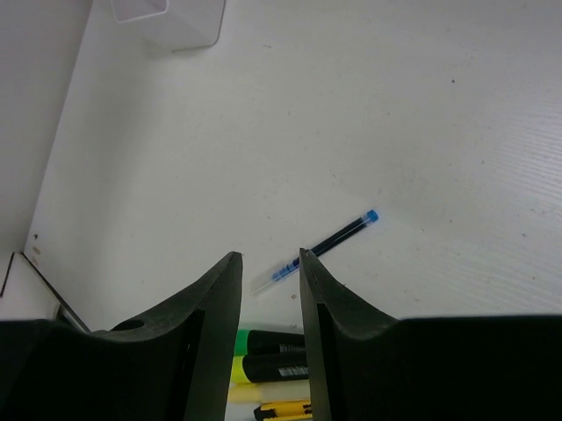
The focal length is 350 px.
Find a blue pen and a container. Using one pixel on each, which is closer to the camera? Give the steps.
Blue pen: pixel (320, 246), depth: about 30.3 cm
Container: pixel (171, 21), depth: about 35.0 cm
Comparison: 30.3 < 35.0
Closer to the camera: blue pen
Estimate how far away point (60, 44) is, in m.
0.559
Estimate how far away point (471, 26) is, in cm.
25.4
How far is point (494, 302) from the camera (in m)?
0.233
